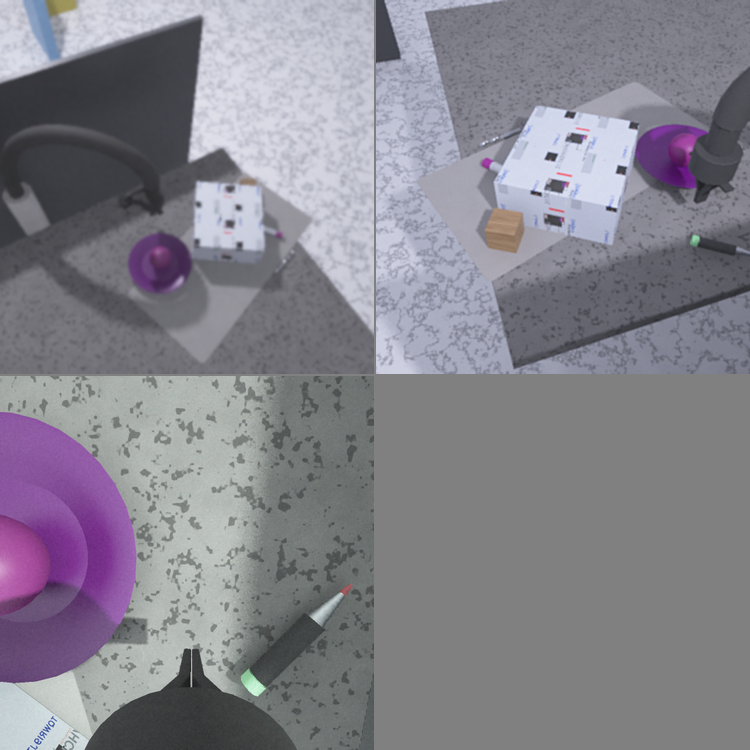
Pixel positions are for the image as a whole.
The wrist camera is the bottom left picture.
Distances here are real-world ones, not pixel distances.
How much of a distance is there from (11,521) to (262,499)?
171mm

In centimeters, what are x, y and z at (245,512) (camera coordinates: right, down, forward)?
(4.5, -3.9, 19.1)

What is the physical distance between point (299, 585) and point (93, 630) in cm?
16.3

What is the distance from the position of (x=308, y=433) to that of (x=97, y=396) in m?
0.157

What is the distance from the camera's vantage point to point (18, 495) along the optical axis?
0.624 feet

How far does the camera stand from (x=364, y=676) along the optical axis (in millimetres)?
203

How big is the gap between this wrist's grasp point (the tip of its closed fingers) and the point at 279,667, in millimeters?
73

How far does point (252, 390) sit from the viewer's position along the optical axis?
0.180m

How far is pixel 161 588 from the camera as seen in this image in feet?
0.658

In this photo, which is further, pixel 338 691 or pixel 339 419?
pixel 338 691

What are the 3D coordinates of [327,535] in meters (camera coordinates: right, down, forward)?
(0.107, -0.021, 0.191)

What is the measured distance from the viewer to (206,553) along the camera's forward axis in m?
0.196

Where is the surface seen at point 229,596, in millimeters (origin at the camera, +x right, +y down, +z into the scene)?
(34, 27, 199)

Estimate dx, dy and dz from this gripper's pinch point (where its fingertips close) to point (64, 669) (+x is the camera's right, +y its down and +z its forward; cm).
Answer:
(-9.5, 1.7, 3.1)

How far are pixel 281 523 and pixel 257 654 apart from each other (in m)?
0.107

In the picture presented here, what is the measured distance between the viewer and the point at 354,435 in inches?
7.15

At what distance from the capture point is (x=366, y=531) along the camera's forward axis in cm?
18.9

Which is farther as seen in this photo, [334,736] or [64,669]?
[334,736]

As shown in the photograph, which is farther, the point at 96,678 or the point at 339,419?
the point at 96,678

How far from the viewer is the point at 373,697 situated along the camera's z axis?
488 mm

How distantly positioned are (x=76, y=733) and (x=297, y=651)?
0.644 feet

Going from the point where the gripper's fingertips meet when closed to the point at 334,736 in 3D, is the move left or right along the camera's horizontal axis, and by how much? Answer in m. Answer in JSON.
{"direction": "right", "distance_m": 0.121}

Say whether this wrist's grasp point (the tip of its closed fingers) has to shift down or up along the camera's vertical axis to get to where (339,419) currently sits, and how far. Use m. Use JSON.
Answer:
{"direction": "up", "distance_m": 0.168}

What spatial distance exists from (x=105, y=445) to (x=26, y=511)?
0.259 ft

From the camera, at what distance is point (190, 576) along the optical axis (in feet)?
0.651
